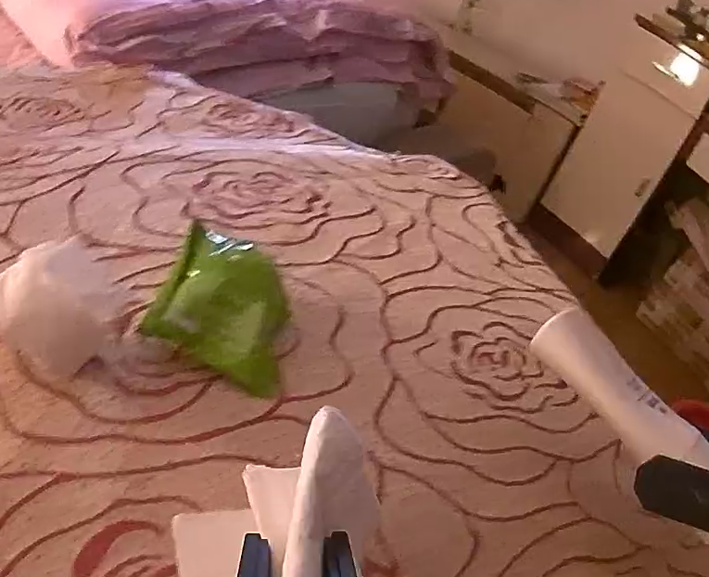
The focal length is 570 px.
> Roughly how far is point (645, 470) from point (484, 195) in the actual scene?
around 10.4 inches
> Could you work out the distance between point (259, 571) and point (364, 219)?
around 9.5 inches
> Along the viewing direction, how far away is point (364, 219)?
around 12.4 inches
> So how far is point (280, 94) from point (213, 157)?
around 25.6 inches
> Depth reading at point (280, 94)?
around 36.0 inches
